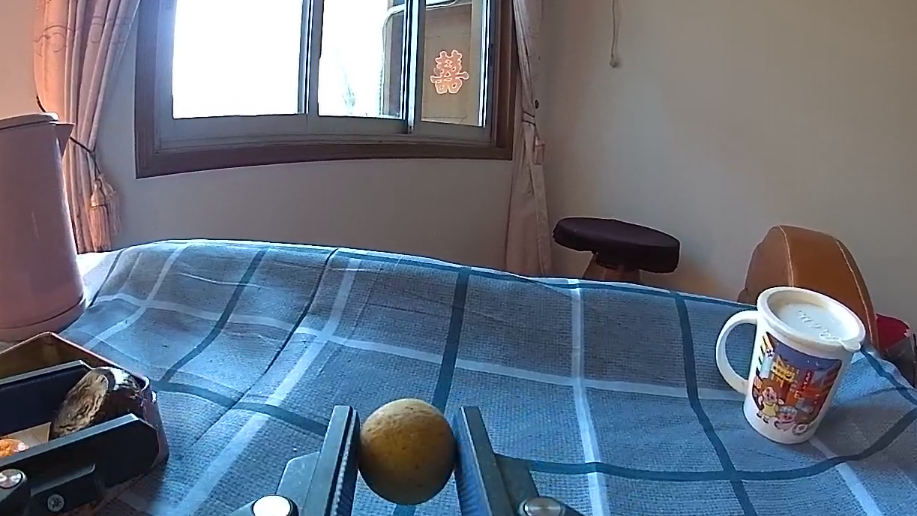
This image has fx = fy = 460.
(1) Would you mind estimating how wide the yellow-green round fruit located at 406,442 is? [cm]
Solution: 2.3 centimetres
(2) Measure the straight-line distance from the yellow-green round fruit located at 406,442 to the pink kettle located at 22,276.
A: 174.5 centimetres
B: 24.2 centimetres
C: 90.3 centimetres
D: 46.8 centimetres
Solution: D
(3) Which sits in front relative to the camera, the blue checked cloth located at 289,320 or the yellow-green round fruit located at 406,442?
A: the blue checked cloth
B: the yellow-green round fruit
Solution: B
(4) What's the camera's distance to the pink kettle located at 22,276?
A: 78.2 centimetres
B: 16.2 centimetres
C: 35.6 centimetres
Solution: C
